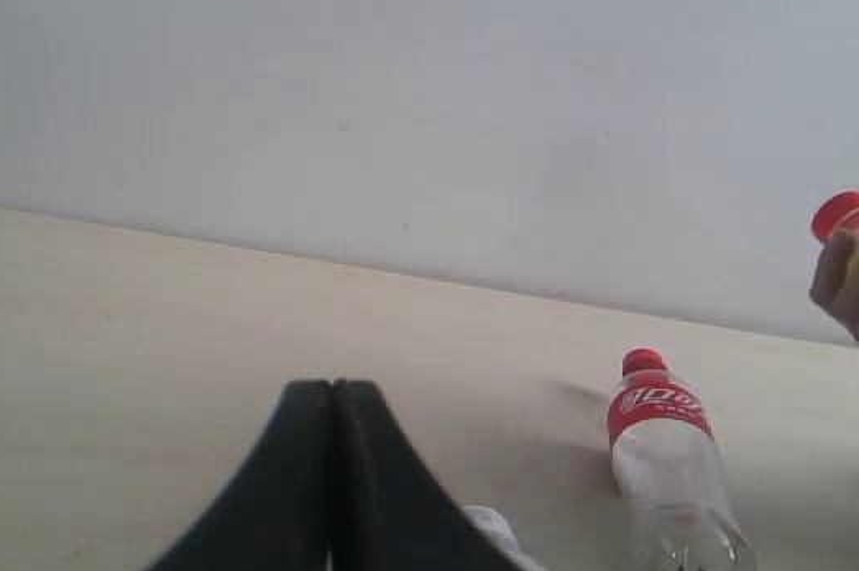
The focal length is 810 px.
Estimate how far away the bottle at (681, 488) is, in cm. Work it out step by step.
Actual size ≈ 4.9 cm
Edges: (628, 500), (723, 479)
Size in pixels = √((723 − 628)² + (500 − 479)²) = 97 px
Distance from the camera = focal length × actual size / size in pixels = 810 × 4.9 / 97 = 40.9 cm
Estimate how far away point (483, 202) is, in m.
0.731
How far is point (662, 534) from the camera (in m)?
0.399
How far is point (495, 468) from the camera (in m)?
0.498
